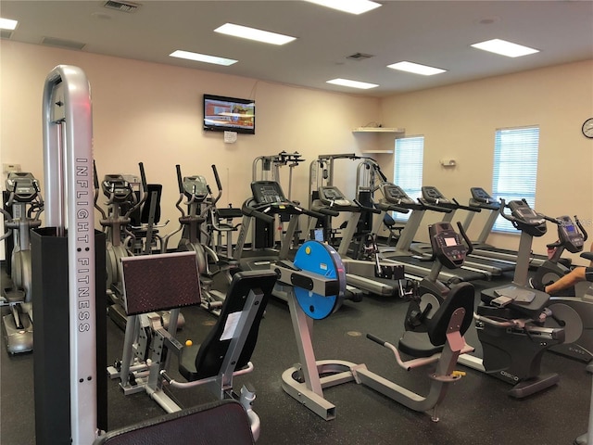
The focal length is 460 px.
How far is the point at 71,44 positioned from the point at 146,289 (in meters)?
5.14

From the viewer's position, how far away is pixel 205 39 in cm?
574

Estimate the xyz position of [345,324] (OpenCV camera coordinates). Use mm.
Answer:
(460, 968, 4328)

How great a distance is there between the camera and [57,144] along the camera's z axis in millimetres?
1393

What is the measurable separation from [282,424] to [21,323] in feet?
8.21

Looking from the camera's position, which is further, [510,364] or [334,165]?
[334,165]

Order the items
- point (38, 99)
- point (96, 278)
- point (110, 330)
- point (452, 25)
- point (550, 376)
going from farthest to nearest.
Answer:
1. point (38, 99)
2. point (452, 25)
3. point (110, 330)
4. point (550, 376)
5. point (96, 278)

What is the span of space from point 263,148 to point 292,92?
1257 millimetres

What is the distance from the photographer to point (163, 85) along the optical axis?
720cm

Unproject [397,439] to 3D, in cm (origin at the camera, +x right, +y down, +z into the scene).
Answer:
(55, 117, 246)

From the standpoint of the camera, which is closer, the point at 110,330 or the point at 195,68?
the point at 110,330

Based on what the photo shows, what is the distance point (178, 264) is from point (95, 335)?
3.61 feet

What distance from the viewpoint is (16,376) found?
3078 mm

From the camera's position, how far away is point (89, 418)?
4.06 ft

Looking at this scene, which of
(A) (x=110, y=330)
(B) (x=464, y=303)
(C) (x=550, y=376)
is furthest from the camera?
(A) (x=110, y=330)

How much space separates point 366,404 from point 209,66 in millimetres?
5991

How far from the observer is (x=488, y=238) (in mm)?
8023

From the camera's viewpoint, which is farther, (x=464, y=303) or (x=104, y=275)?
(x=464, y=303)

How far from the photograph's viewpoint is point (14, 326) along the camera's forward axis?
3.71 meters

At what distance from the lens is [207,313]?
4578 mm

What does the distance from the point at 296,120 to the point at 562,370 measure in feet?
21.0

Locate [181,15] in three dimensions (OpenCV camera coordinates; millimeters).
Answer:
(-1219, -2188, 4836)

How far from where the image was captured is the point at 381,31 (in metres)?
5.27
